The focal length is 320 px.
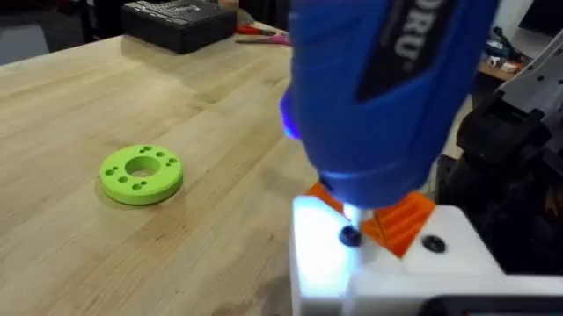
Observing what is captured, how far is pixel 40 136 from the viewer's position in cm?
40.7

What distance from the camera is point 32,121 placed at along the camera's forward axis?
16.81 inches

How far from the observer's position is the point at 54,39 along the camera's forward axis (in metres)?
2.505

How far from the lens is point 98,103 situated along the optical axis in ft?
1.605

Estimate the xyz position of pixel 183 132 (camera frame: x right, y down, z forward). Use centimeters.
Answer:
(-14.0, -4.2, 47.0)

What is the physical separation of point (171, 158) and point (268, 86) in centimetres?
31.6

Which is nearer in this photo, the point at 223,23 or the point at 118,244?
the point at 118,244

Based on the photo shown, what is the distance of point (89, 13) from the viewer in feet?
7.773

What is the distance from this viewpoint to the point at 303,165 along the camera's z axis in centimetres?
46.4

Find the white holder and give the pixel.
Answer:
(321, 258)

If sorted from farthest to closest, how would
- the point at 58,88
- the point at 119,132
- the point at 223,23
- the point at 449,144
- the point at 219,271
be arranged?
the point at 223,23, the point at 449,144, the point at 58,88, the point at 119,132, the point at 219,271

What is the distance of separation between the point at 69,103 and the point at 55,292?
1.028 feet

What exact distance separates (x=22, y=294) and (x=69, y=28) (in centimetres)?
317.5

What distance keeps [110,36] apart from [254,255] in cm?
268.4

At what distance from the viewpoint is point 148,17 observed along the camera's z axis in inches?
26.25

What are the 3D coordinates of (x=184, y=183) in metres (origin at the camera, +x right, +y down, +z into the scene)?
(-0.116, 0.027, 0.391)

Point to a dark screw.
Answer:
[349, 236]

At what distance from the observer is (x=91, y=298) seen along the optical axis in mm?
266
